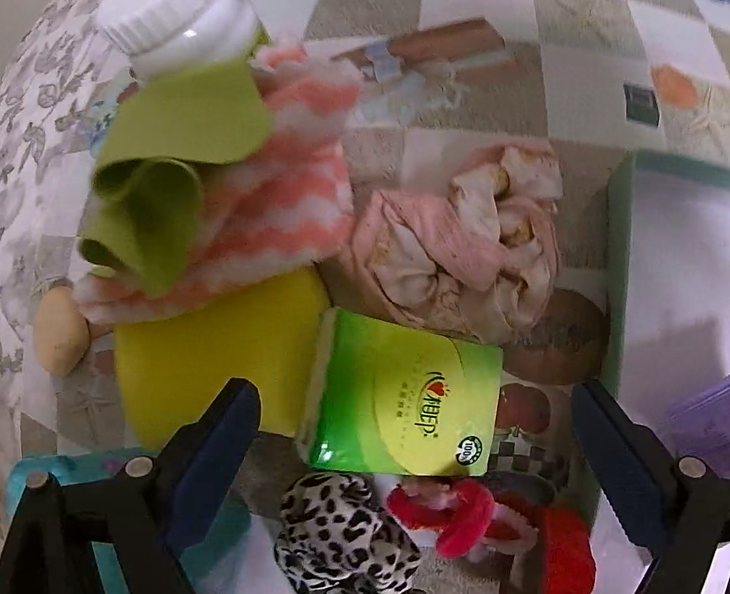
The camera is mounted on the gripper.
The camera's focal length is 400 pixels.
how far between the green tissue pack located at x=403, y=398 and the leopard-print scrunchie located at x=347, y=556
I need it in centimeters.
about 5.4 cm

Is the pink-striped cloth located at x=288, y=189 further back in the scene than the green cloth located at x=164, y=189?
yes

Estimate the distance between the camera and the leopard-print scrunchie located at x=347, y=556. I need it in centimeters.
about 10.5 cm

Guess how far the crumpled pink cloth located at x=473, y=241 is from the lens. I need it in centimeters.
about 13.3 cm

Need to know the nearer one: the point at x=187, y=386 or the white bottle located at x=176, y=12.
the white bottle located at x=176, y=12

